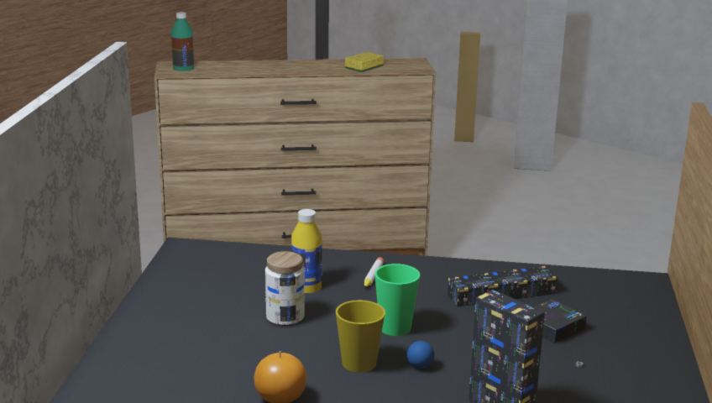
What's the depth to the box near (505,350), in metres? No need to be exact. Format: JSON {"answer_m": 1.5}
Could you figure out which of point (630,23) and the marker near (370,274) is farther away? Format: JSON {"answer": "point (630,23)"}
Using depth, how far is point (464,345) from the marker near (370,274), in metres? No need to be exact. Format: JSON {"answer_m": 0.3}
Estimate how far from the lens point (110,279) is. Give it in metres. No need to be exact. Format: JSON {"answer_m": 2.0}
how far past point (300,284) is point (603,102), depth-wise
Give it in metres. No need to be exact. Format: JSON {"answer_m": 3.3}
